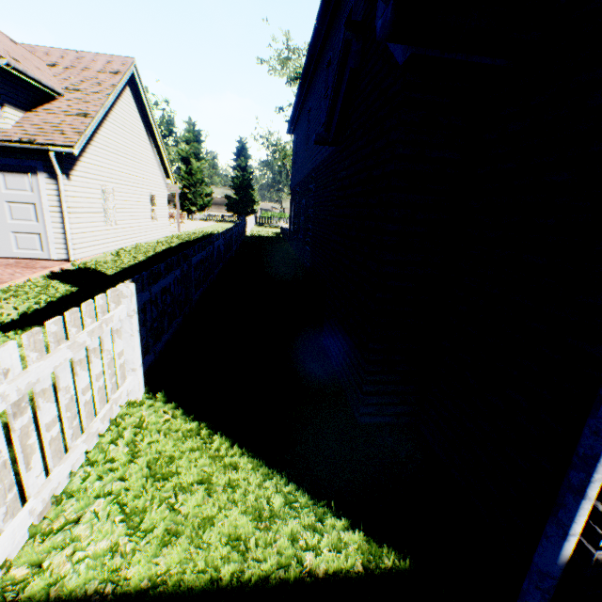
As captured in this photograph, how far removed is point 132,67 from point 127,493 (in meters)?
16.3

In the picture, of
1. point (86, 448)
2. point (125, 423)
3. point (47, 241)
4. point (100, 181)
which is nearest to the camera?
point (86, 448)

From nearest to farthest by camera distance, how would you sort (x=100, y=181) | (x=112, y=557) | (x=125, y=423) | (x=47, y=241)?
(x=112, y=557), (x=125, y=423), (x=47, y=241), (x=100, y=181)

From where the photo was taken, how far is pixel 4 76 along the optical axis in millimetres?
8789

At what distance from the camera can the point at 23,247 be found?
987 cm

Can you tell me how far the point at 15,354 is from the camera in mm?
1724

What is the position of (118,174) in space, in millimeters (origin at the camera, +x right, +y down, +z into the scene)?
(-7716, -5336, 12695)

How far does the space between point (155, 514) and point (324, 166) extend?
27.1 ft

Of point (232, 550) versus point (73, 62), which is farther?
point (73, 62)

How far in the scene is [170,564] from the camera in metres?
1.88

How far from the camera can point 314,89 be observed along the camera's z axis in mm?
10688

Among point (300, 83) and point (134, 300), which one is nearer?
point (134, 300)

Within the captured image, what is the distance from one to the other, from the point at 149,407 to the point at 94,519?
1.18m

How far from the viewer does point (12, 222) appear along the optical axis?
962 centimetres

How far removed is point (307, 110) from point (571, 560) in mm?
14508

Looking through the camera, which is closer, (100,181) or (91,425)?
(91,425)

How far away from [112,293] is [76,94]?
12296 mm

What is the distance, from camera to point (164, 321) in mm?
4367

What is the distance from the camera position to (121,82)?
38.5ft

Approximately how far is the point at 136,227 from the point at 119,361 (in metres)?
13.9

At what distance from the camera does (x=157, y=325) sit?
13.4ft

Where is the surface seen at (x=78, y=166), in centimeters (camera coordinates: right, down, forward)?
(-741, -449, 1002)

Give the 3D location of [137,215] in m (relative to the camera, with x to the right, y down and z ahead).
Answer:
(-8.02, -4.18, 14.80)
